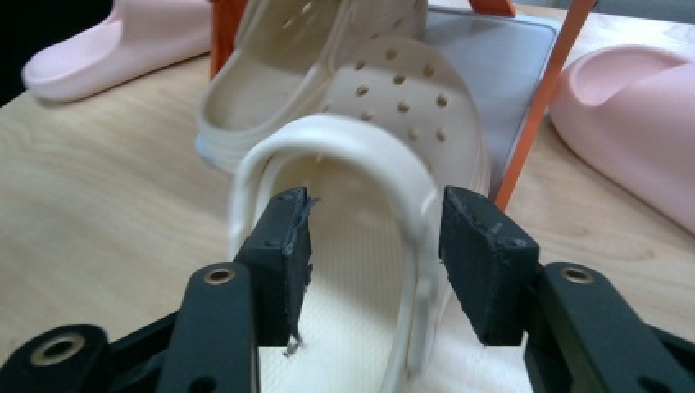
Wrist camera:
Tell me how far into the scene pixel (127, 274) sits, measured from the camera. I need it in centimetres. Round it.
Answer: 24
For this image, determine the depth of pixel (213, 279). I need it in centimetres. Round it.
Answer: 7
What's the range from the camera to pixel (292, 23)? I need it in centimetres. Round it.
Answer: 30
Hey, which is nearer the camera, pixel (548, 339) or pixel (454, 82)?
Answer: pixel (548, 339)
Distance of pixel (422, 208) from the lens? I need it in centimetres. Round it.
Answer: 12
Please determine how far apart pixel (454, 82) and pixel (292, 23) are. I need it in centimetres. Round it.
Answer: 18
